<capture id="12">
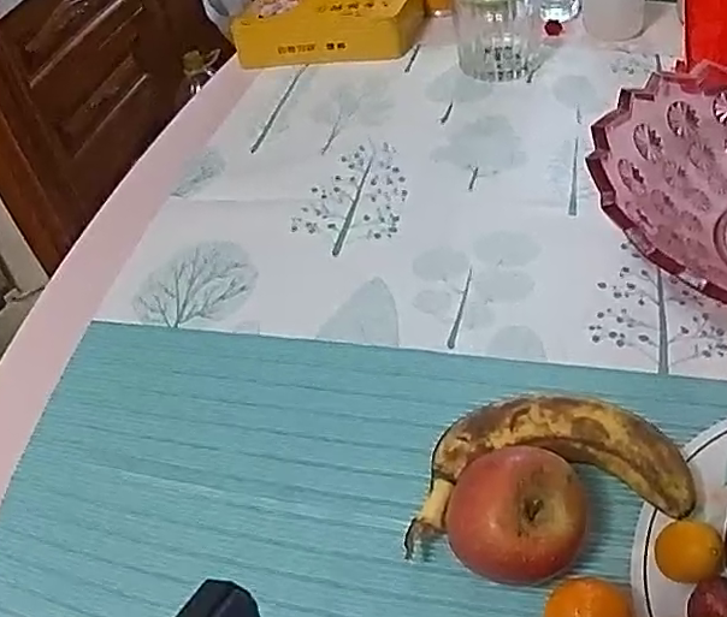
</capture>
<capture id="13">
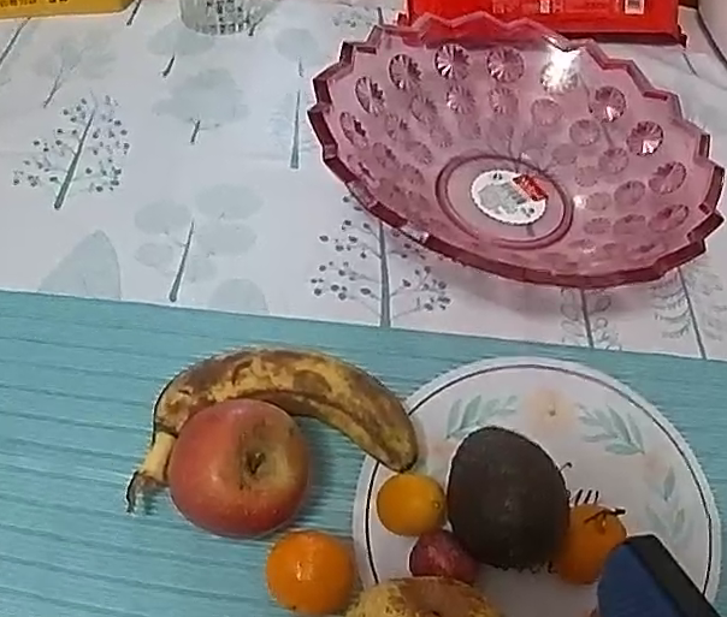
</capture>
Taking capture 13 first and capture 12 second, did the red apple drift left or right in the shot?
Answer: right
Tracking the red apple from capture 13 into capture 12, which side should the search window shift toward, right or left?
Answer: right
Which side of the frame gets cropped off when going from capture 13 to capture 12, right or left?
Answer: right
